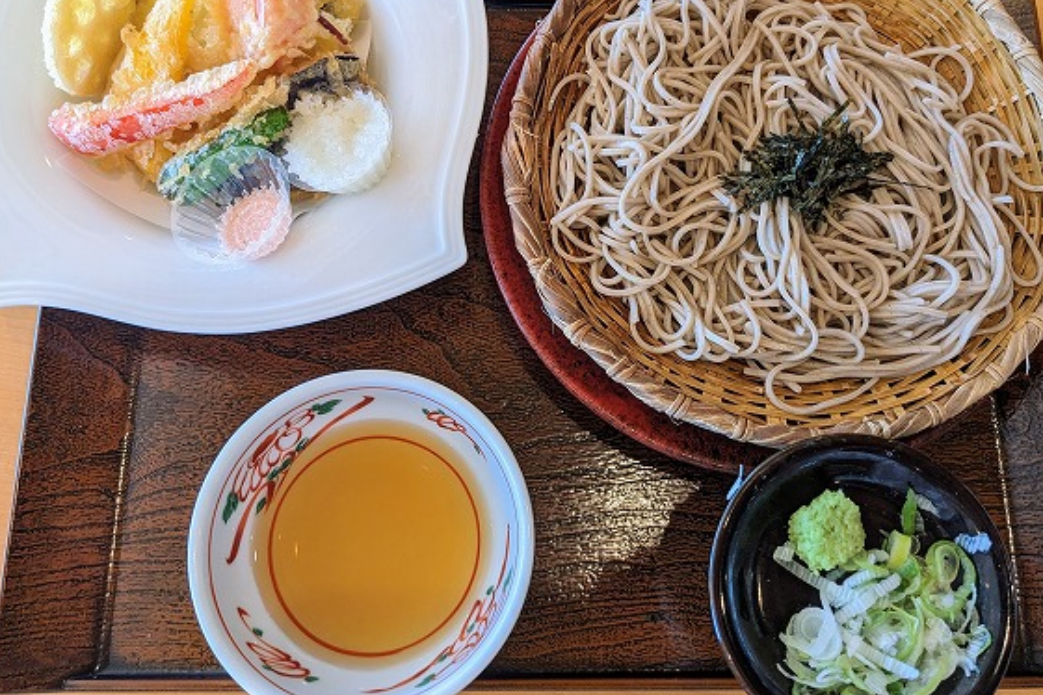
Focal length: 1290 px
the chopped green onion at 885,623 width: 8.0 centimeters
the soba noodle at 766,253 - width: 19.4 centimeters
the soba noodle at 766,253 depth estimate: 49.8 centimeters
